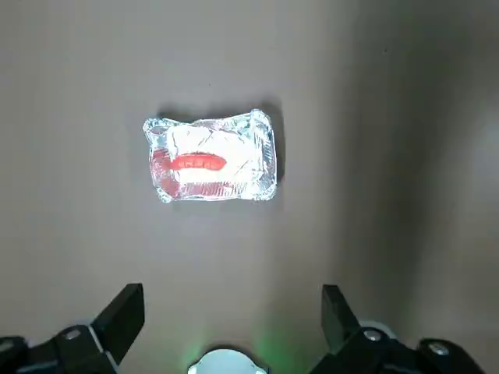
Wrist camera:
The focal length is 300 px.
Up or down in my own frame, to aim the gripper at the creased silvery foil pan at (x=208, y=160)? Up
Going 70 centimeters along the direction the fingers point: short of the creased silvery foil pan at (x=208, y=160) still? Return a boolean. False
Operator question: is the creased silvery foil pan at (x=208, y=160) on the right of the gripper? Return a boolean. False
